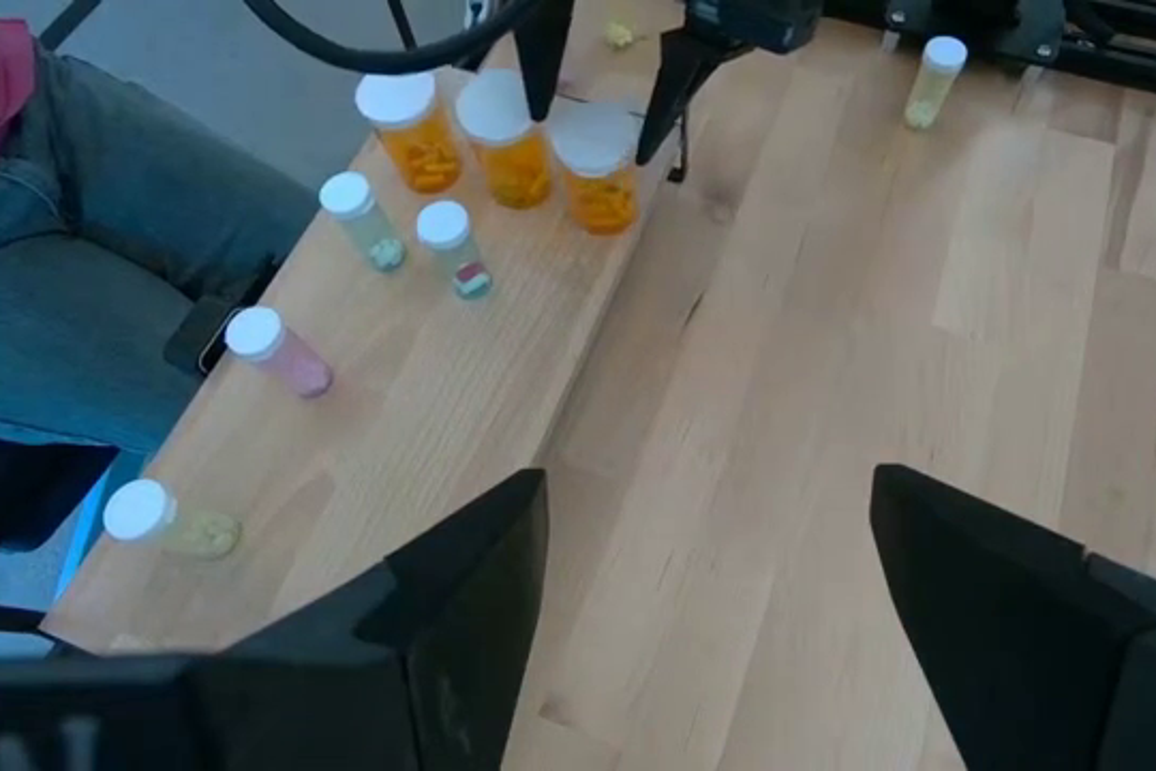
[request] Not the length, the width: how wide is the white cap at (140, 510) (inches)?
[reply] 1.1
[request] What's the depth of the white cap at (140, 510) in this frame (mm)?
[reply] 299
